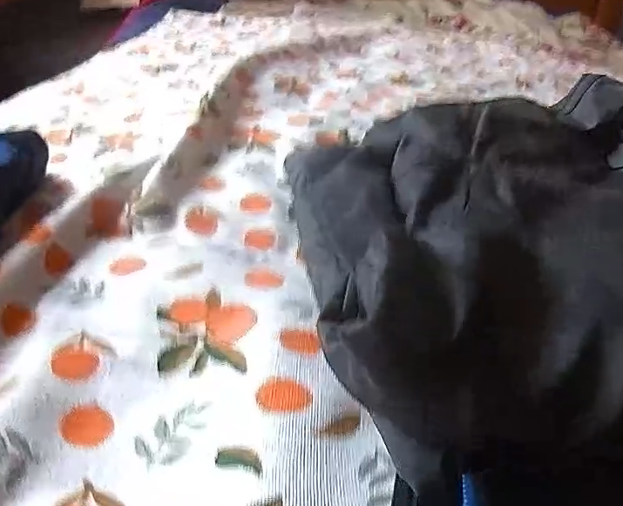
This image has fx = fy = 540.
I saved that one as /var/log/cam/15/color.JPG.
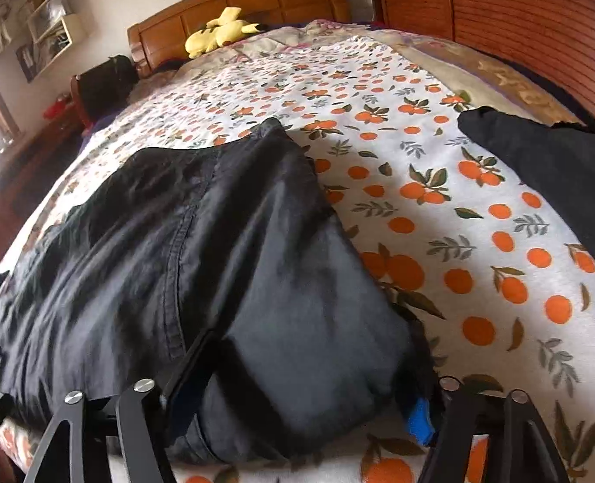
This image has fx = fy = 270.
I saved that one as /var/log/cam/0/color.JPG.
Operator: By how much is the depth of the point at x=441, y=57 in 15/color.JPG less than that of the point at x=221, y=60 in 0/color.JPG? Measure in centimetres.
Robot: 26.5
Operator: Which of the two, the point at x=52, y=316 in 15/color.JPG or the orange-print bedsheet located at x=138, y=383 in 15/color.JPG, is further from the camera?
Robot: point at x=52, y=316 in 15/color.JPG
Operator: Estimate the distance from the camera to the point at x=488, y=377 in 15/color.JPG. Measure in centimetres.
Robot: 10.5
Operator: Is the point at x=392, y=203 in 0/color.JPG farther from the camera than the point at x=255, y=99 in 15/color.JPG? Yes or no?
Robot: No
